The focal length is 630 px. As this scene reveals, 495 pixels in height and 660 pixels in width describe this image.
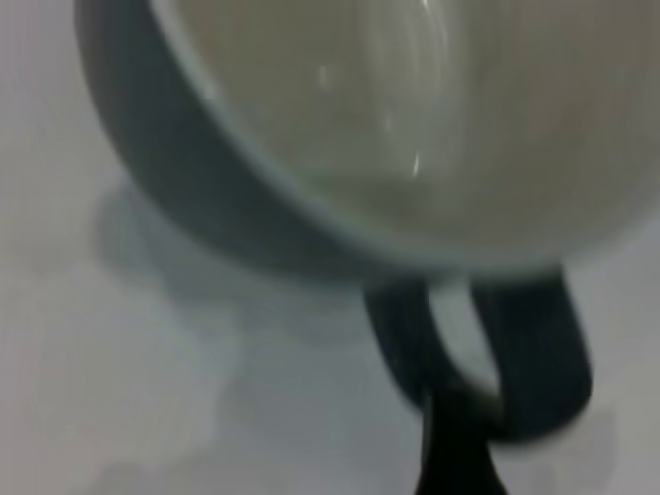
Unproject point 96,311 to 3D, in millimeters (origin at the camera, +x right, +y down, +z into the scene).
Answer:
(-53, 14, 147)

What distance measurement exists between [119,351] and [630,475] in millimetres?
162

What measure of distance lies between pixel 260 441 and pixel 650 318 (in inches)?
4.97

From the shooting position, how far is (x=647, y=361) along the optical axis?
19.9 centimetres

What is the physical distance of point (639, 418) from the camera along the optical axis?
0.656ft

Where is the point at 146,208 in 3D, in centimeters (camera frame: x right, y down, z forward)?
(-4.2, -1.0, 14.9)

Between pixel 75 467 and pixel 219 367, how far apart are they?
0.040 m

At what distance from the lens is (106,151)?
0.474 ft

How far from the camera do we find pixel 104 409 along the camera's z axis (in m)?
0.150

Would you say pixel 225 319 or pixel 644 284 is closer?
pixel 225 319

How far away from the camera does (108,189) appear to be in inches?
5.73

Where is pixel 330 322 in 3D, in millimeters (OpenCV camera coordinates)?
(2, 18, 165)

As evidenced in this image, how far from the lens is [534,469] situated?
190 mm

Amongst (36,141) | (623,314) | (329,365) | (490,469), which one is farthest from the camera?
(623,314)

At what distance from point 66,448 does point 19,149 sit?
0.228 feet

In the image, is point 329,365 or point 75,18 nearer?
point 75,18

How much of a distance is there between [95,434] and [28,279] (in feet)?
0.130

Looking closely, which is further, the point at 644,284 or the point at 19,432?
the point at 644,284

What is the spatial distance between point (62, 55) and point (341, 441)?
0.384 ft

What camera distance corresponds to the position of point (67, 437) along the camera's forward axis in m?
0.148

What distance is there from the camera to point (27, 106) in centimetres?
13.9

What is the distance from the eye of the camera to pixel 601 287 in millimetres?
191

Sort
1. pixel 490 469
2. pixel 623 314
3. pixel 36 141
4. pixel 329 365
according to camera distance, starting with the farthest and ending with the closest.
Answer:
pixel 623 314 → pixel 329 365 → pixel 36 141 → pixel 490 469
